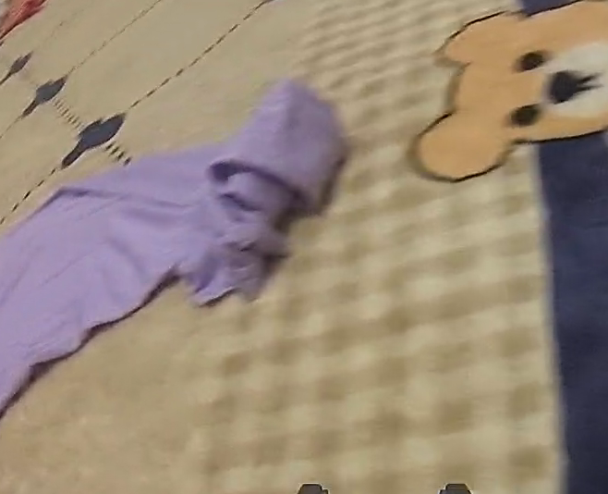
> If I'm looking through this camera, how far away is the spot at column 22, row 39? Round it. Write numbers in words.
One hundred centimetres.
> Please report the distance between the lens and the spot at column 43, row 3. Round it. Write numbers in words.
One hundred twelve centimetres.
> how far away is the spot at column 578, row 76 from the camera in this shot
Round it. Write numbers in words.
Twenty-nine centimetres.
> Which of these is closer to the viewer: the spot at column 483, row 135 or the spot at column 188, row 164?
The spot at column 483, row 135.
> How far does the camera sit from the spot at column 98, row 16? Round it. Write numbers in words.
Eighty-two centimetres.
> How far into the scene is the spot at column 265, row 218, counting from the camera? Round it. Write numbers in words.
Thirty-one centimetres.
> Please compute the straight-line distance between the spot at column 43, row 3 and the spot at column 188, row 164. Round it. Write numbers in words.
Ninety-two centimetres.
